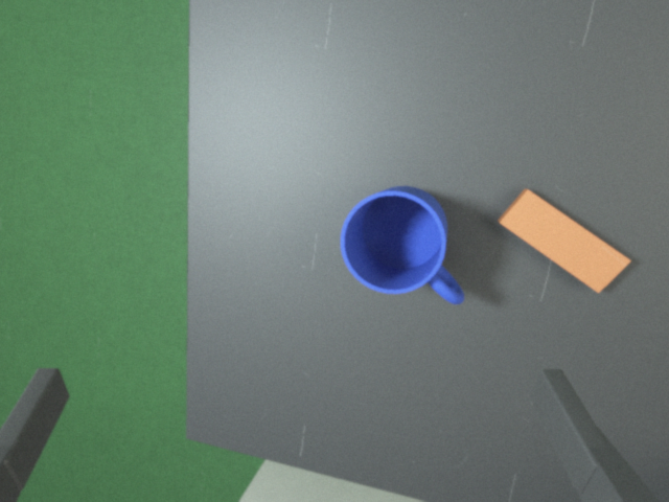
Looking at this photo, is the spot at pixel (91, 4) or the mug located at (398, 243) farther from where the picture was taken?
Of the spot at pixel (91, 4) and the mug located at (398, 243), the one sitting further away is the spot at pixel (91, 4).

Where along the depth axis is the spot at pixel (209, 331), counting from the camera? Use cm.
The depth of the spot at pixel (209, 331) is 53.2 centimeters.

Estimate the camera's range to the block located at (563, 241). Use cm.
The distance between the lens and the block located at (563, 241) is 41.4 centimeters.

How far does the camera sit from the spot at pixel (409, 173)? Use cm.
The camera sees the spot at pixel (409, 173) at a depth of 45.0 centimeters.

